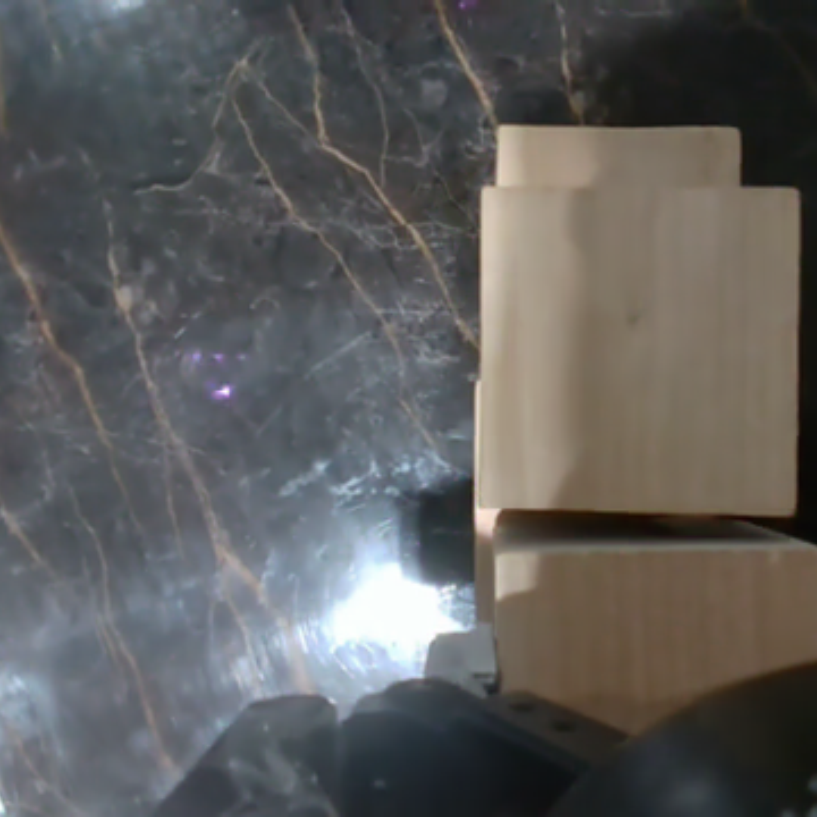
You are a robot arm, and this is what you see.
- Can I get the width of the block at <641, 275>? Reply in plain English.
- Best guess: 5.7 cm.
